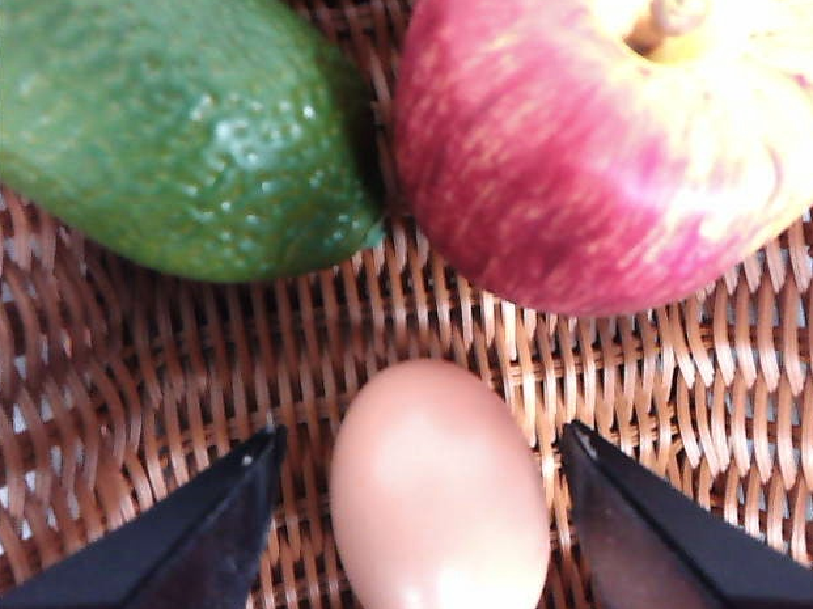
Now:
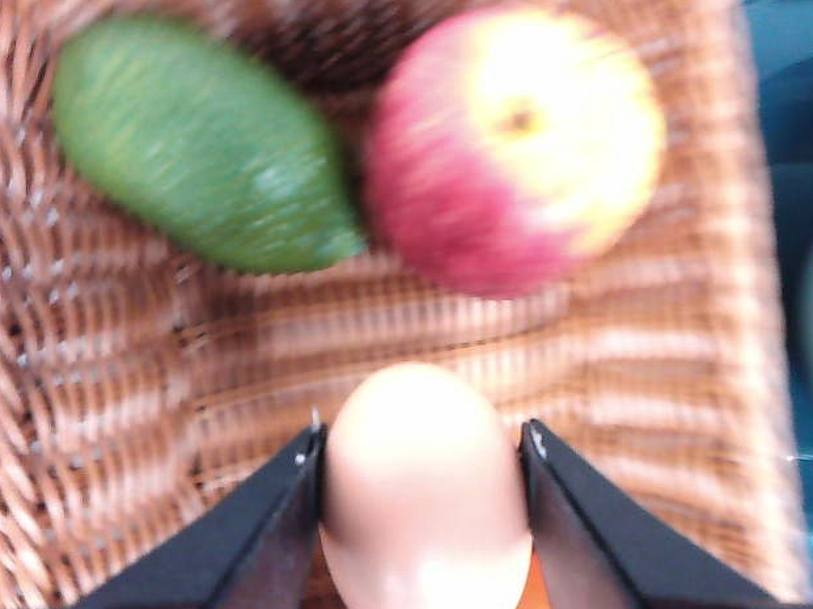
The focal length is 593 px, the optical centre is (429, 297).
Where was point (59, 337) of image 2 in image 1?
out of view
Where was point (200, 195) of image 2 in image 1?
[113, 167]
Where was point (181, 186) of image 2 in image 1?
[79, 152]
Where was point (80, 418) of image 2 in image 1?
out of view
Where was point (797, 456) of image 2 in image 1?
out of view
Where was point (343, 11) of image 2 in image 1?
out of view
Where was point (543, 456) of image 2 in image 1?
on the gripper
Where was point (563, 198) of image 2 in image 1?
[739, 174]
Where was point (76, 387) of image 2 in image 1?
out of view
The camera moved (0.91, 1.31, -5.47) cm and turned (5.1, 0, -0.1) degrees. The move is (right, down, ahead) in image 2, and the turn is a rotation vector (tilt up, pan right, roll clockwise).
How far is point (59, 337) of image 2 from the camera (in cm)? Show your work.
Same point in image 1: out of view, so can't triangulate
Depth by eye ~ 14.9 cm
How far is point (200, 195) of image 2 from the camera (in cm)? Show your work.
Same point in image 1: (113, 167)
Lens distortion: small
Corrected for the turn = (113, 167) rotated by (-5.1, 0, 0.1) degrees = (118, 221)
Shift in x = 118 - 200 = -82 px
Pixels from centre = 118 - 429 = -311 px
Depth = (focal length * move right - pixels from centre * move ahead) / shift = (593 * 0.91 - (-311) * (-5.47)) / (-82) = (539.63 - 1701.17) / (-82) = -1161.54 / (-82) = 14.2 cm
